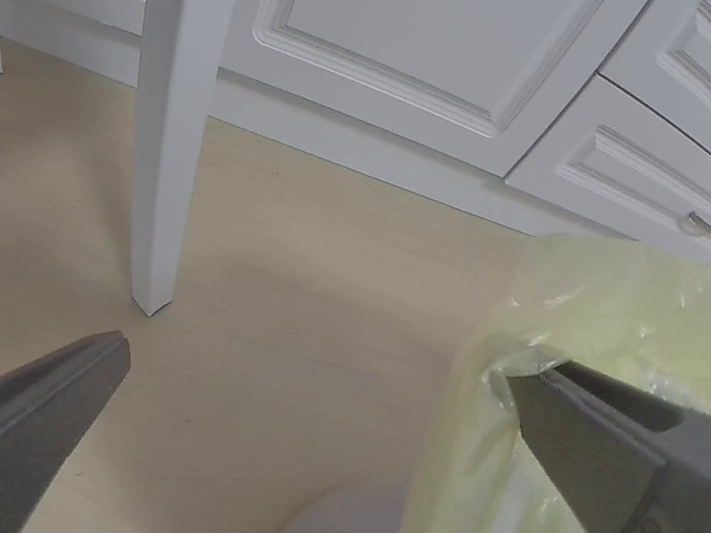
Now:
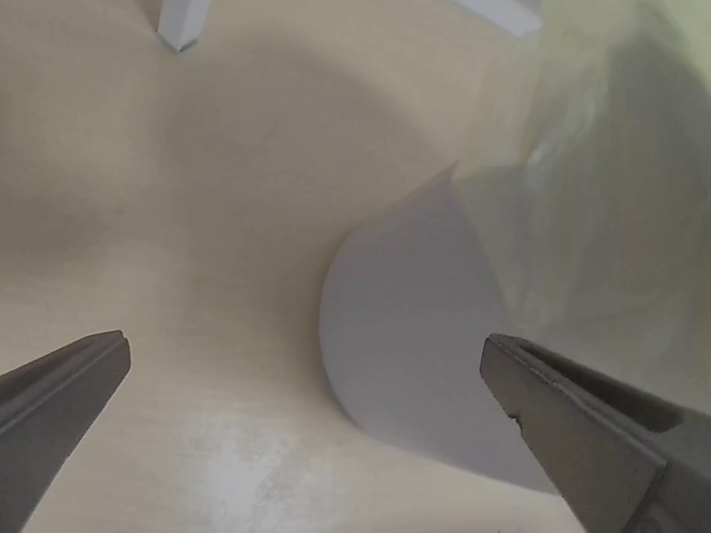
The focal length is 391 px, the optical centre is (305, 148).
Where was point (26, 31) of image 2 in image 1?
[16, 284]
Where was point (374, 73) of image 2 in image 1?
[356, 321]
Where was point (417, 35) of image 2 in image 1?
[411, 264]
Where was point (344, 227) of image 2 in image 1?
[299, 498]
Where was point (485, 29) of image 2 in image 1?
[493, 234]
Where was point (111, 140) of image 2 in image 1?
hidden
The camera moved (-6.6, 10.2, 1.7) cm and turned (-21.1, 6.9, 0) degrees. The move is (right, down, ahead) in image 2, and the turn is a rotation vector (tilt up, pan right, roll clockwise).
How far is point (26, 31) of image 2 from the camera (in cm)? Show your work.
In image 1: (16, 284)
Lens distortion: too large to triangulate
Depth by eye ≈ 24.8 cm
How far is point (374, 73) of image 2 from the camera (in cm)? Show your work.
In image 1: (356, 321)
Lens distortion: too large to triangulate
Depth by eye ≈ 38.7 cm
